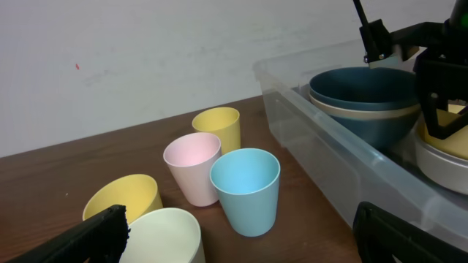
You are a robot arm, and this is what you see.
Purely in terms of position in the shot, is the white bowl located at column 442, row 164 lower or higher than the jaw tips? Higher
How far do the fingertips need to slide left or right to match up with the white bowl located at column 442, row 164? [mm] Right: 226 millimeters
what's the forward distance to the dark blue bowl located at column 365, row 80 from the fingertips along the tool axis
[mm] Around 334 millimeters
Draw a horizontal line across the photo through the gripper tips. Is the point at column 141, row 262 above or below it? Below
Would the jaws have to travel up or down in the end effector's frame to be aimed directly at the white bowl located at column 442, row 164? Down
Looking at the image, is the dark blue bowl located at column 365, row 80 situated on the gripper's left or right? Right
